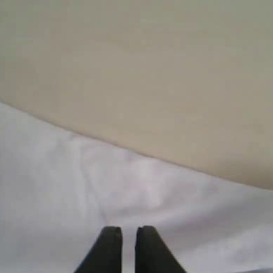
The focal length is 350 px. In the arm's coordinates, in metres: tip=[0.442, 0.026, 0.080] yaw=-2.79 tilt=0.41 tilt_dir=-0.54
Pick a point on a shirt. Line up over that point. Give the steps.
Shirt: at (9, 177)
Where the gripper would land: (167, 199)
Gap right in the image ≈ -0.112 m
Gap up in the image ≈ 0.009 m
Image right, in the arm's axes = (cos(yaw), sin(yaw)) = (cos(-2.79), sin(-2.79)) = (-0.939, -0.344)
Image up, in the arm's axes = (-sin(yaw), cos(yaw)) = (0.344, -0.939)
Move = gap right · image right + gap up · image up = -0.112 · (-0.939, -0.344) + 0.009 · (0.344, -0.939) = (0.108, 0.030) m
Target = tip + move = (0.442, 0.026) + (0.108, 0.030) = (0.550, 0.056) m
Length of the move = √(0.108² + 0.030²) = 0.112 m
Lined up already (within 0.02 m)? 0.112 ≥ 0.02, so no
